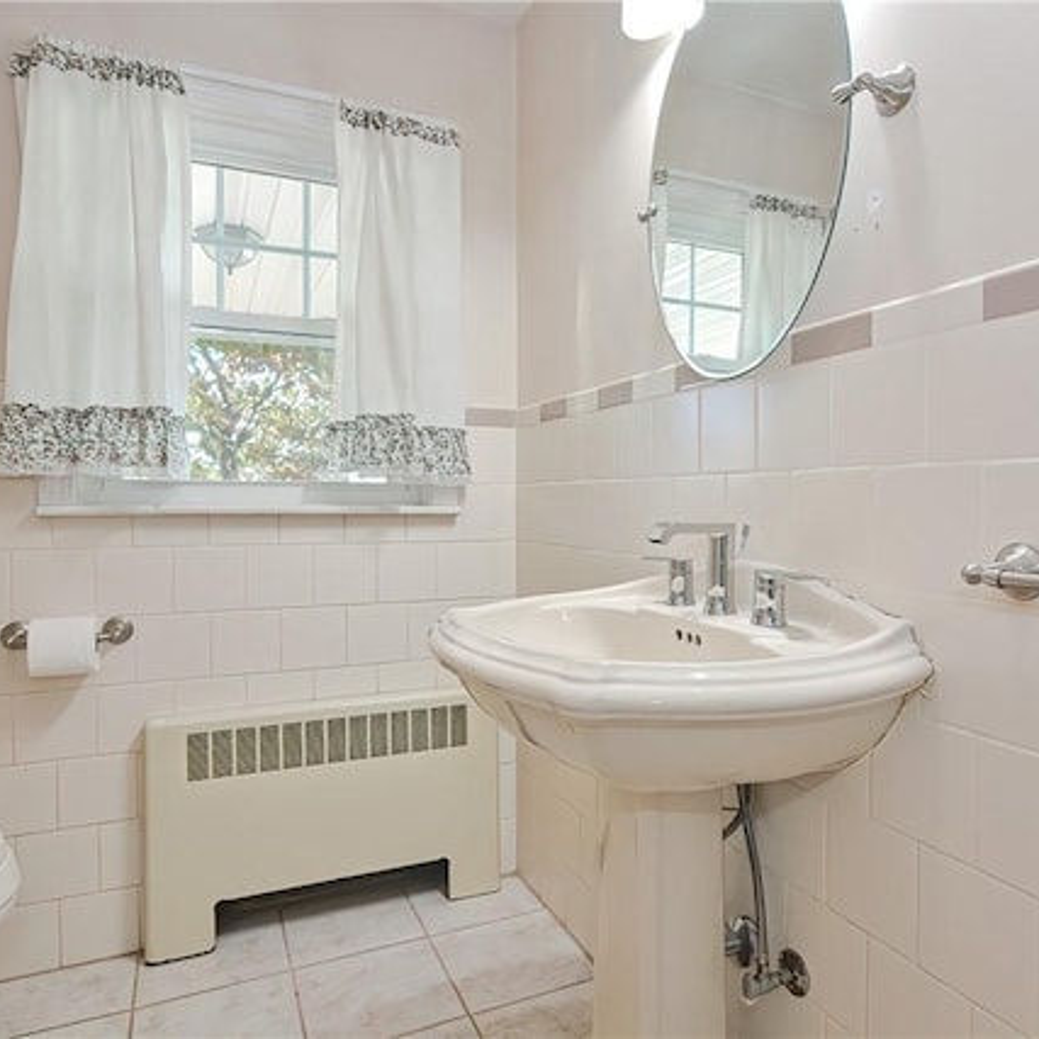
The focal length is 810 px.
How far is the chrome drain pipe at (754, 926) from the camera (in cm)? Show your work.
Edge pixels: (738, 785), (804, 998)
Real size ≈ 34.8 cm
Apparent size = √((804 - 738)² + (998 - 785)²) = 223 px
Distance from the camera = focal length · real size / apparent size = 810 · 34.8 / 223 = 126.4 cm
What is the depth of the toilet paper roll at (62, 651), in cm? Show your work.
Edge pixels: (25, 649), (98, 650)
Real size ≈ 15.4 cm
Apparent size = √((98 - 25)² + (650 - 649)²) = 73 px
Distance from the camera = focal length · real size / apparent size = 810 · 15.4 / 73 = 170.9 cm
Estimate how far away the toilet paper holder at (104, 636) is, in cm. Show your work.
Edge pixels: (0, 636), (134, 630)
Real size ≈ 29.7 cm
Apparent size = √((134 - 0)² + (636 - 630)²) = 134 px
Distance from the camera = focal length · real size / apparent size = 810 · 29.7 / 134 = 179.5 cm
